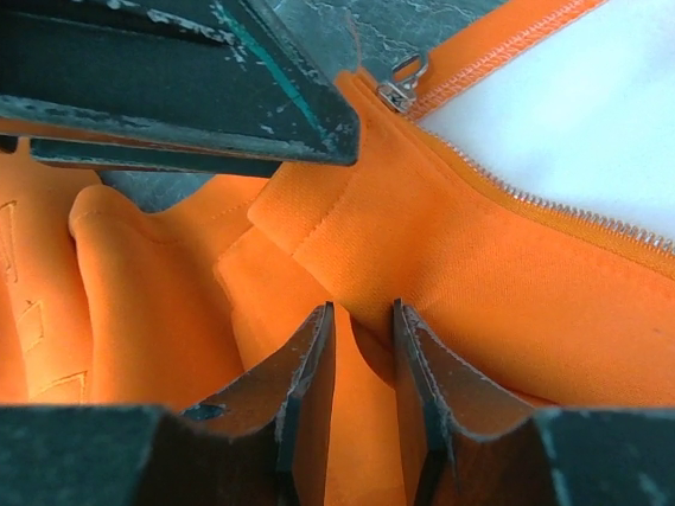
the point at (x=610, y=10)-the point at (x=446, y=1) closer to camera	The point at (x=610, y=10).
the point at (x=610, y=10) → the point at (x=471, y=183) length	3.1 inches.
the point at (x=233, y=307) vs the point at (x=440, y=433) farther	The point at (x=233, y=307).
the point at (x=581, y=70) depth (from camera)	6.5 inches.
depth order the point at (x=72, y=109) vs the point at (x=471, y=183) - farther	The point at (x=471, y=183).
